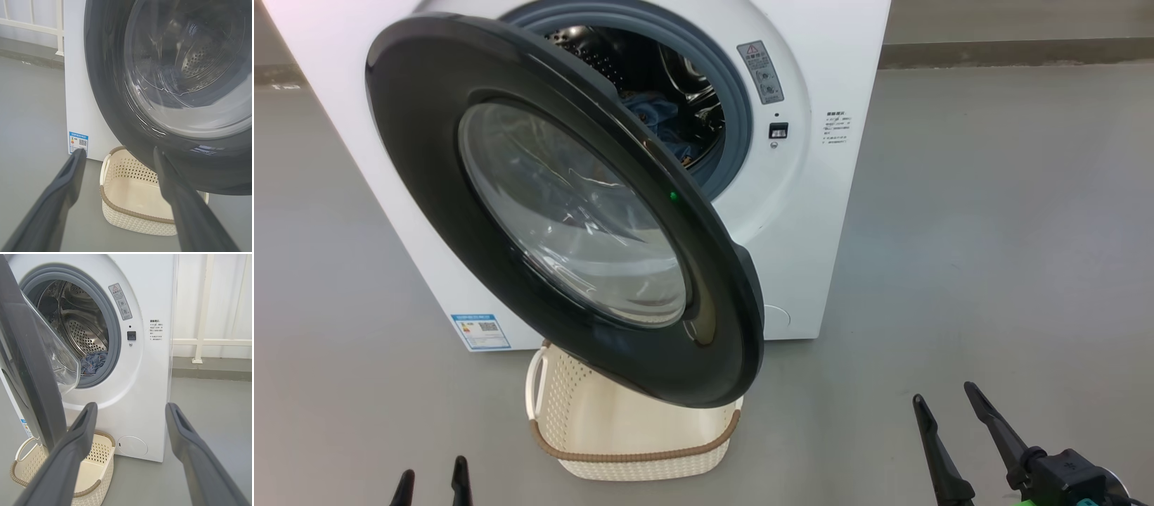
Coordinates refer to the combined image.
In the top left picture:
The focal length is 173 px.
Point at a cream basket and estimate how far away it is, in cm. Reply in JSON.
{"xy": [138, 207], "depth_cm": 54.6}
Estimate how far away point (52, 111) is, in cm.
84.4
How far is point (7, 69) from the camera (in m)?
1.128
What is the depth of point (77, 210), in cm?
49.5
